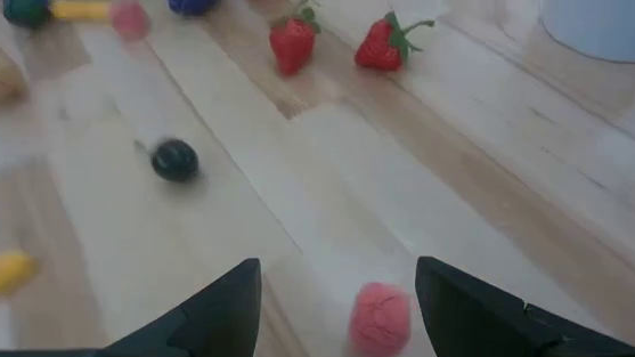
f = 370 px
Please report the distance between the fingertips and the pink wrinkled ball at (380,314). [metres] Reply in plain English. Straight-line range from the fingertips to the pink wrinkled ball at (380,314): 0.046 metres.
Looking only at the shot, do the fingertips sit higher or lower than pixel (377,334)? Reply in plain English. In the shot, the fingertips appear higher than pixel (377,334).
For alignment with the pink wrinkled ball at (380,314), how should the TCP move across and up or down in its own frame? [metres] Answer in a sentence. The sideways and vertical offset from the gripper's axis to the pink wrinkled ball at (380,314) is 0.019 metres right and 0.034 metres down.
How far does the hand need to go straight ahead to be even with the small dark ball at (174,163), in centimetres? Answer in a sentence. The gripper's remaining advance to be level with the small dark ball at (174,163) is 10.1 centimetres.
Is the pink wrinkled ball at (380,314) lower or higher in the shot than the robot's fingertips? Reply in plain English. In the shot, the pink wrinkled ball at (380,314) appears lower than the robot's fingertips.
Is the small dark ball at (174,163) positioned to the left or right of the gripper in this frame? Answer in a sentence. The lateral correction needed for the small dark ball at (174,163) is to the left.
